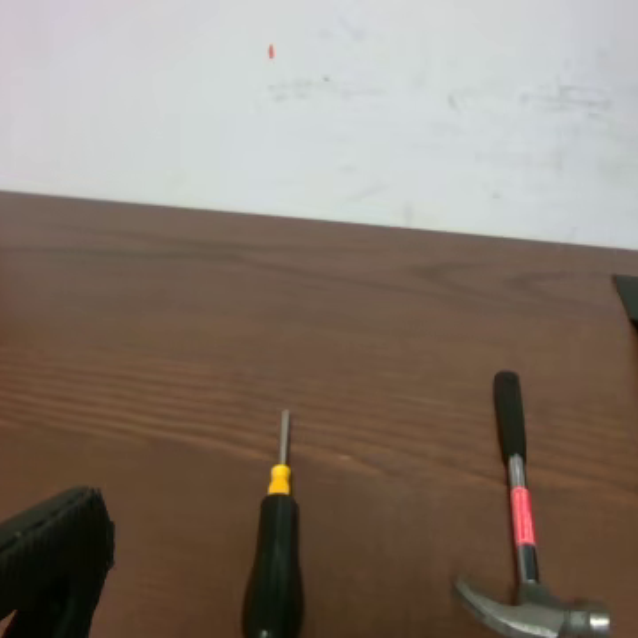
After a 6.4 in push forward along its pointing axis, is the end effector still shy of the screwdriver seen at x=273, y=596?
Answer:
no
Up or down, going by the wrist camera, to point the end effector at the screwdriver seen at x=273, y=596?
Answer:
down
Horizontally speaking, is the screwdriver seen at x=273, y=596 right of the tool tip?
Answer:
no
